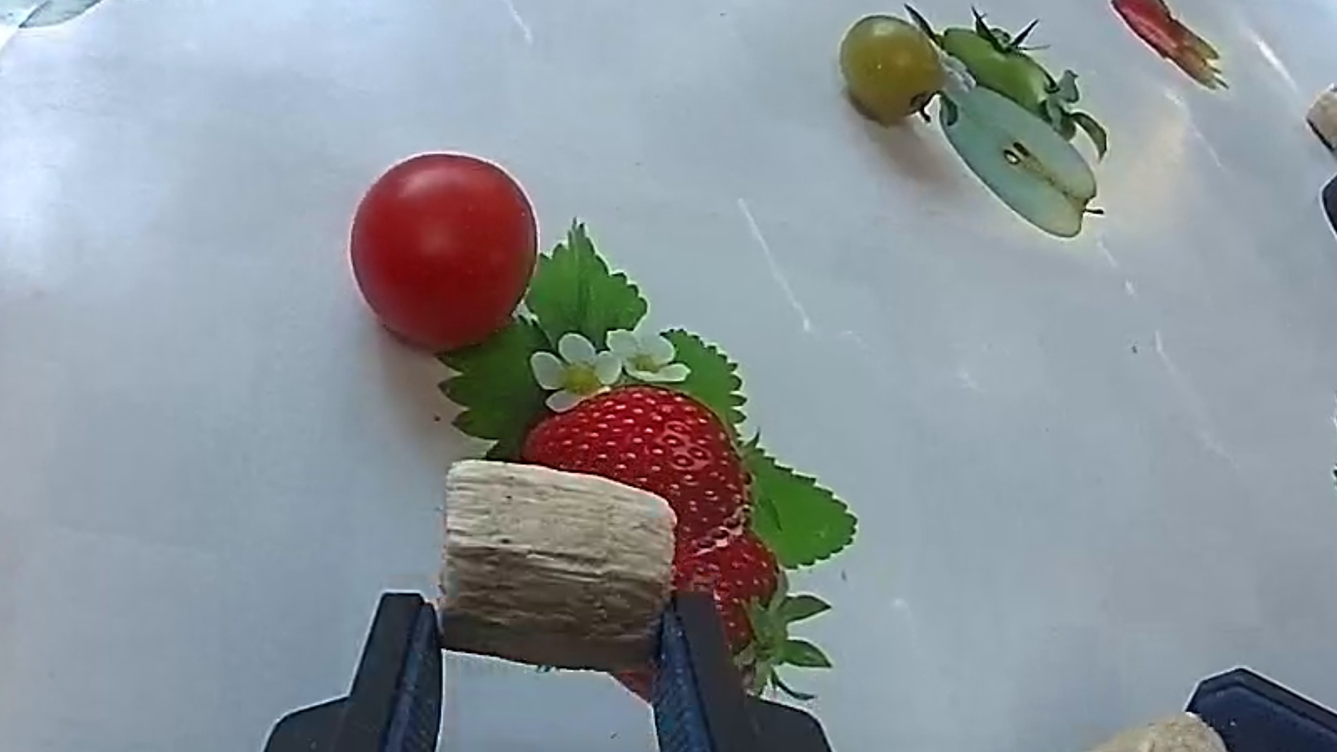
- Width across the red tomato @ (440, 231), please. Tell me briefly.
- About 1.2 inches across.
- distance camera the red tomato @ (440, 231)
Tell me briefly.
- Looks like 6.5 inches.
